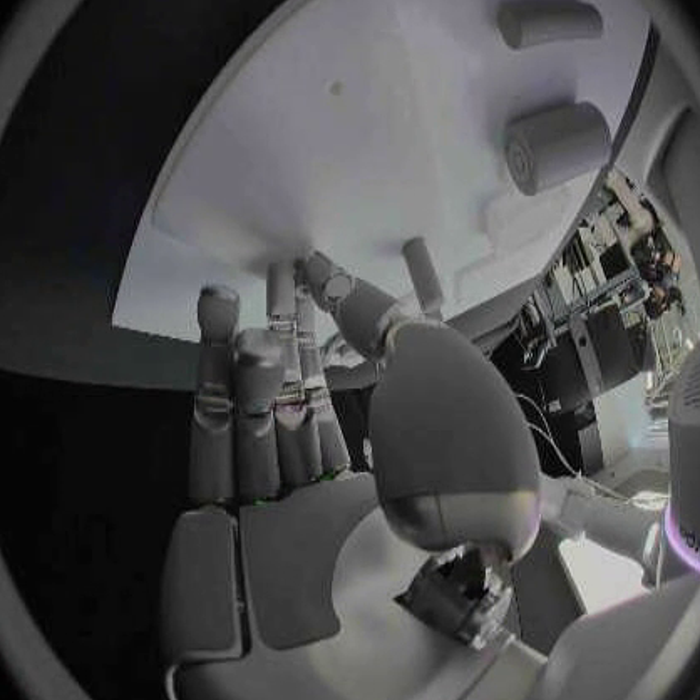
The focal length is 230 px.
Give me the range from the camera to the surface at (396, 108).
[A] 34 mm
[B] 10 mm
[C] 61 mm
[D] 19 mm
[C] 61 mm

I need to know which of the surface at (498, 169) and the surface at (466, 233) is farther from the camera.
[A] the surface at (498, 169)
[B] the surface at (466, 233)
[B] the surface at (466, 233)

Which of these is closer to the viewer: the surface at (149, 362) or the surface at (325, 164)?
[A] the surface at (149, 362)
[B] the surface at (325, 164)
[B] the surface at (325, 164)

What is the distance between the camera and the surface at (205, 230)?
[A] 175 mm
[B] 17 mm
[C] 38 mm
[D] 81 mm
[D] 81 mm

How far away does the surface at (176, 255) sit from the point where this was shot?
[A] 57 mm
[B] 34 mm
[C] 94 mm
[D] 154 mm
[C] 94 mm

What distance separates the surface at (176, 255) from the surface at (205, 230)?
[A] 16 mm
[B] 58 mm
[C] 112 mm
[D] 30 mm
[D] 30 mm

